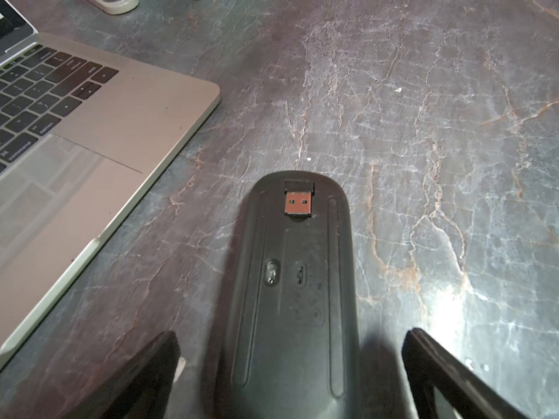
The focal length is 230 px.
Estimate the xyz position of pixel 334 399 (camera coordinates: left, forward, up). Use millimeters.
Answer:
(-19, 80, -60)

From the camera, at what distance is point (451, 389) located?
6.7 cm

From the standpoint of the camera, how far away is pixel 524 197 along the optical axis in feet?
0.43

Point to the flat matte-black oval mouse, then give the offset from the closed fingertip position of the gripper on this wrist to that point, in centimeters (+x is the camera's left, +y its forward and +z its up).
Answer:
(291, 290), offset (0.0, -0.1, 1.9)

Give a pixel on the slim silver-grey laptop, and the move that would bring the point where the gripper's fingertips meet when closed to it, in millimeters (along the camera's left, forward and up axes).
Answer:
[66,174], offset (138, 59, 71)

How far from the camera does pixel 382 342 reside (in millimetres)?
105

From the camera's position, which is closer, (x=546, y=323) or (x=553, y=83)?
(x=546, y=323)

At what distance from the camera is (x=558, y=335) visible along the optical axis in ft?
0.33

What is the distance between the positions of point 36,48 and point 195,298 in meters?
0.28

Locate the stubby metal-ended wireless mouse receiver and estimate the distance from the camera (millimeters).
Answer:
(298,203), 111 millimeters

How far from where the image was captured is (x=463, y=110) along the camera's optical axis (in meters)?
0.16

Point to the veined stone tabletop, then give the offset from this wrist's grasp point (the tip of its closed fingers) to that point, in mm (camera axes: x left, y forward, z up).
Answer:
[466,145], offset (-119, 54, 89)

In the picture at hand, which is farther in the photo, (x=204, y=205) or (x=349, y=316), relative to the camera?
(x=204, y=205)

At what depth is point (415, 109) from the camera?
16.8 cm

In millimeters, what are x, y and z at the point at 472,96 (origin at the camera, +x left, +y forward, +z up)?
(-146, 170, 80)

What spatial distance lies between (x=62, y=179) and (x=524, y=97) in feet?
1.06

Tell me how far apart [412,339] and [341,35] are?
23.9 centimetres

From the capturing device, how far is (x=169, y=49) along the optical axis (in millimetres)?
227

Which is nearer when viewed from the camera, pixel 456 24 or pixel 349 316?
pixel 349 316

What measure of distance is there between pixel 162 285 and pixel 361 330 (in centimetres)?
10.1

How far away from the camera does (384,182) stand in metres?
0.14
